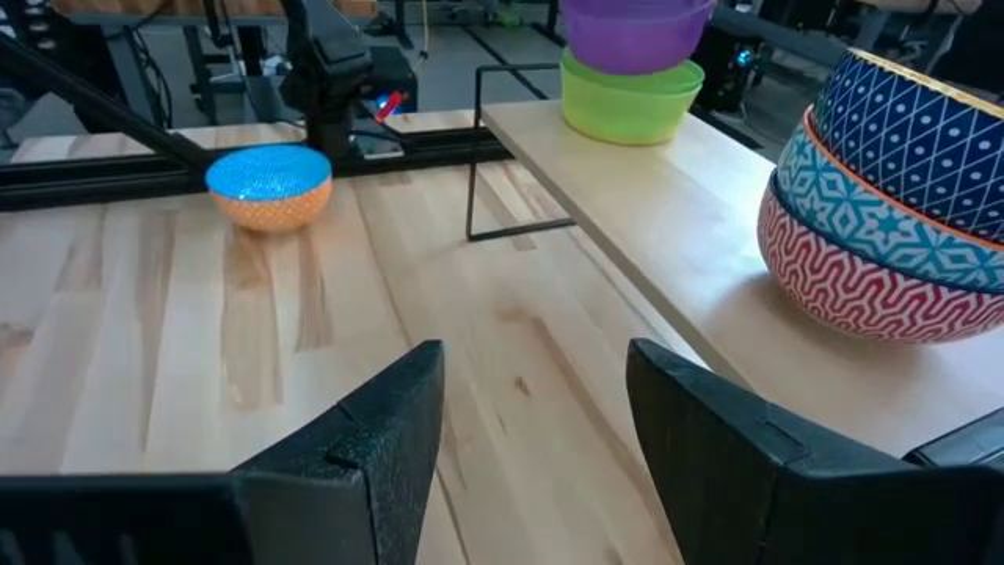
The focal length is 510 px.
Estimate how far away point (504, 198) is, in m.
0.63
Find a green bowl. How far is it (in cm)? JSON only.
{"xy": [625, 110], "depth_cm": 39.0}
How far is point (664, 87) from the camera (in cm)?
38.9
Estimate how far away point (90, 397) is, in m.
0.36
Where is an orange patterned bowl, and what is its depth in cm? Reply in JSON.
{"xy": [270, 179], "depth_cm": 54.8}
